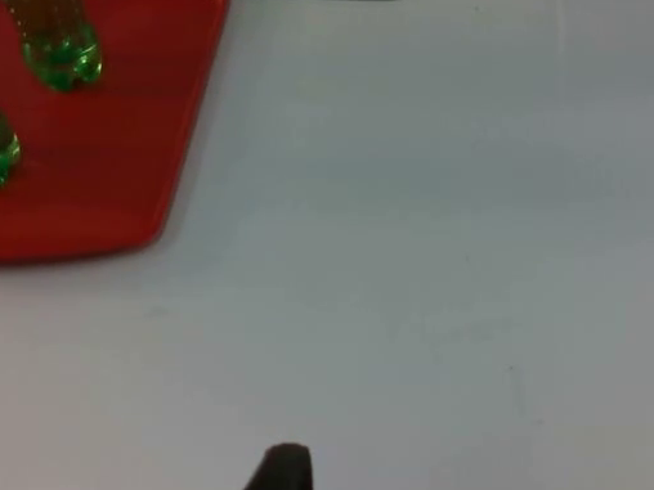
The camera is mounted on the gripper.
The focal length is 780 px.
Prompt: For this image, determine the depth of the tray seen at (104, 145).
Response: approximately 60.2cm

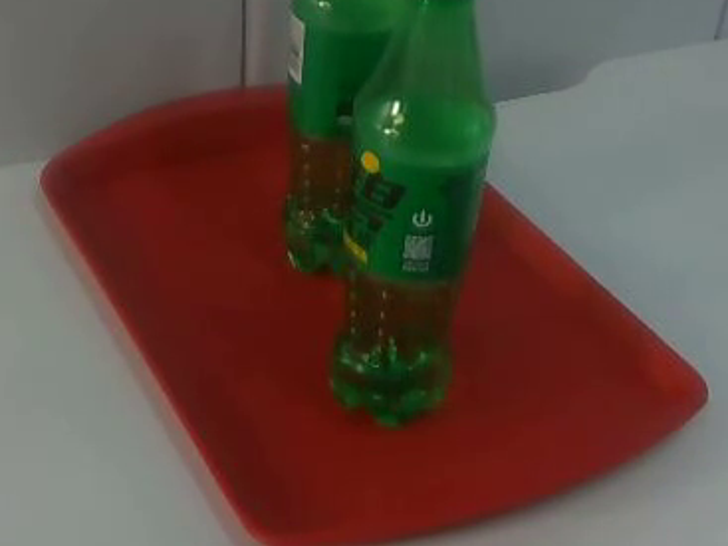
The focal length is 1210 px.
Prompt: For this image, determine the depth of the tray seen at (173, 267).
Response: approximately 69.0cm

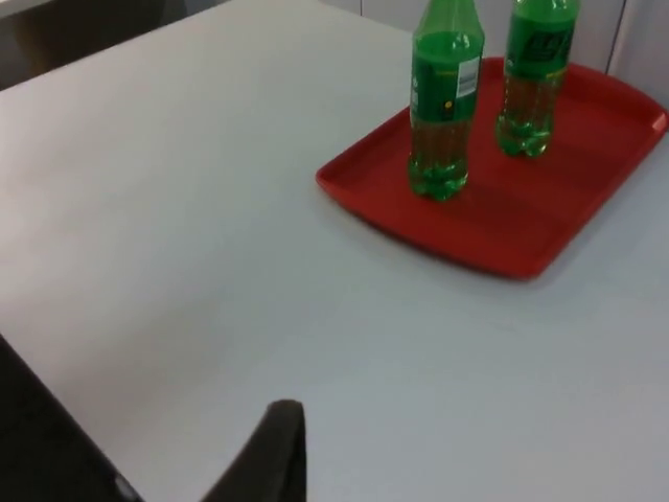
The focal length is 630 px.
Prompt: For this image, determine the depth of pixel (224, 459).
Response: approximately 45.1cm

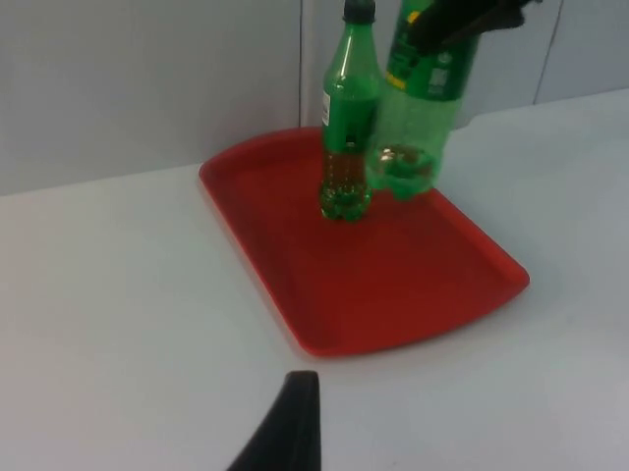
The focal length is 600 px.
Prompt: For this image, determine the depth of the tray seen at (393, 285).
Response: approximately 61.4cm

